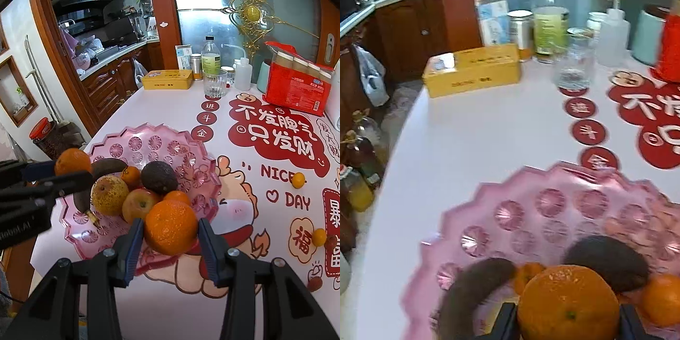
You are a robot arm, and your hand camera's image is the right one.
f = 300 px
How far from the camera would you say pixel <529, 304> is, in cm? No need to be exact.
About 10 cm from the camera.

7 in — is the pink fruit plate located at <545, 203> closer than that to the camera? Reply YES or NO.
NO

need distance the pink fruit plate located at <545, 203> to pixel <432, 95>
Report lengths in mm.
roughly 373 mm

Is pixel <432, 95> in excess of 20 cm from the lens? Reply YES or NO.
YES

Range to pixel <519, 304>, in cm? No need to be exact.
It's 10 cm away.

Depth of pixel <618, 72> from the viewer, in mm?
Maybe 577 mm.

